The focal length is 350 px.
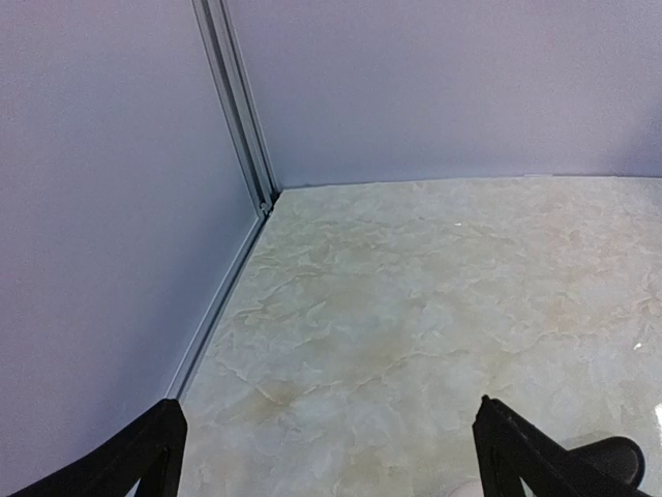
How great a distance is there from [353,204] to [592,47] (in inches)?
14.00

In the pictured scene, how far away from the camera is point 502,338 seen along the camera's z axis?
0.750 ft

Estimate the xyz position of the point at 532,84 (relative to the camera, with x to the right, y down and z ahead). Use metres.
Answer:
(0.240, -0.187, 0.338)

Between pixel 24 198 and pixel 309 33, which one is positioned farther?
pixel 309 33

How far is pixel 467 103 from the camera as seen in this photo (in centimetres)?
37.3

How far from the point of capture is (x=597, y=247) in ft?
0.889

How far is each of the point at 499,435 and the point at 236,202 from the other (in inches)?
16.33

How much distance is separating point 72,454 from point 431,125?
1.582ft

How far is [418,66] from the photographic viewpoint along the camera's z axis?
14.15 inches

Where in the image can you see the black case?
(612, 454)

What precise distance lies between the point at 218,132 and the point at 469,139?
309mm

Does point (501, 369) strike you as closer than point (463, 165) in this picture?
Yes

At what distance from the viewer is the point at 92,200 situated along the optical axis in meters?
0.225

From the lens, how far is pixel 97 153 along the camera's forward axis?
0.747 ft

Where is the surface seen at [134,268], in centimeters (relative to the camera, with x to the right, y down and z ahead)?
(-16.4, 2.1, 26.9)

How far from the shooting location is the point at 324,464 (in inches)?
7.27

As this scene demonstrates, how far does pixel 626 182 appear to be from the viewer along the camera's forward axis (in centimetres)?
33.8

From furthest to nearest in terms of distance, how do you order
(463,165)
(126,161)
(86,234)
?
(463,165), (126,161), (86,234)
